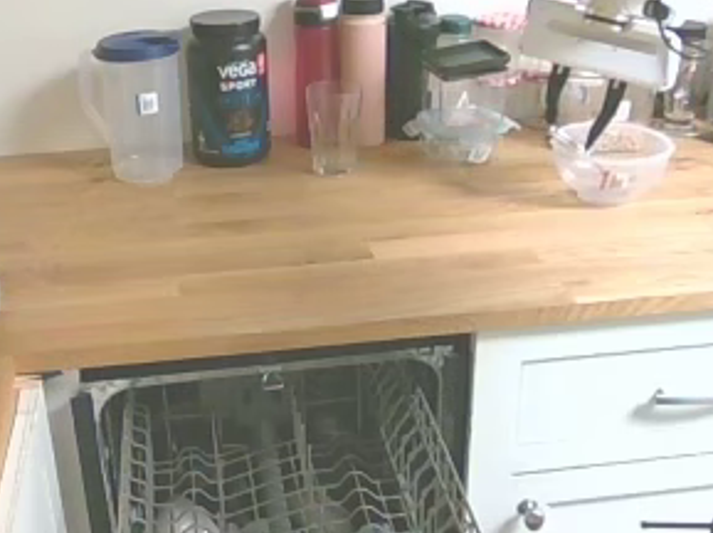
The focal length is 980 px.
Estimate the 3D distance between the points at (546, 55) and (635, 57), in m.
0.109
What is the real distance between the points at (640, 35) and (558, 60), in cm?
10.2
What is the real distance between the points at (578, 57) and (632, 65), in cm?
6.7
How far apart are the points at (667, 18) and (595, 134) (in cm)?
16.7
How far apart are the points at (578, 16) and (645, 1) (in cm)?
8.4
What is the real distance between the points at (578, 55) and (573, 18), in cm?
4.8
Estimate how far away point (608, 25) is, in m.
1.228
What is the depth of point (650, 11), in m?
1.199
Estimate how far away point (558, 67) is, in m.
1.282
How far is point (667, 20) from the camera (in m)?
1.190
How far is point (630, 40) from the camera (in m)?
1.229
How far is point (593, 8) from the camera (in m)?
1.225
